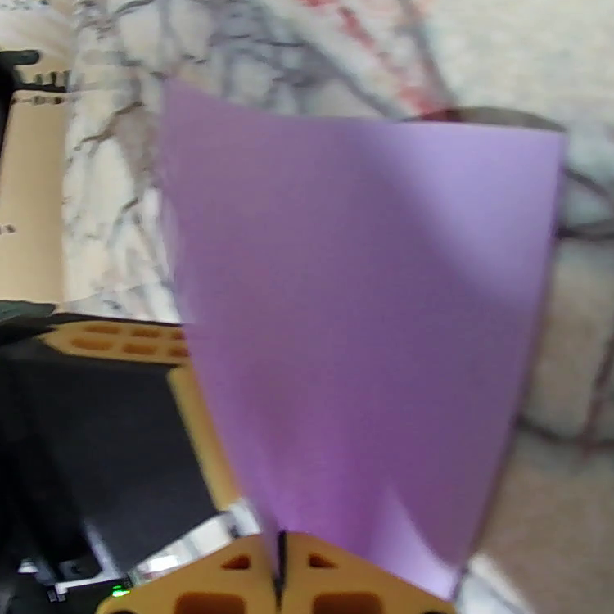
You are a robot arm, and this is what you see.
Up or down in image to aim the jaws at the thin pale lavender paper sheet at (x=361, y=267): Up
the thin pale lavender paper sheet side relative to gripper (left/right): Right
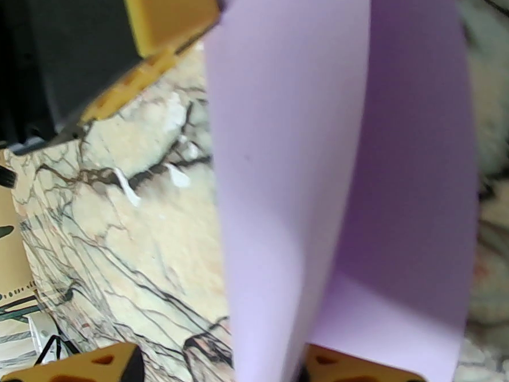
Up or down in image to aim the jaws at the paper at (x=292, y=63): Up
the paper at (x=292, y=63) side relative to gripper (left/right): Right
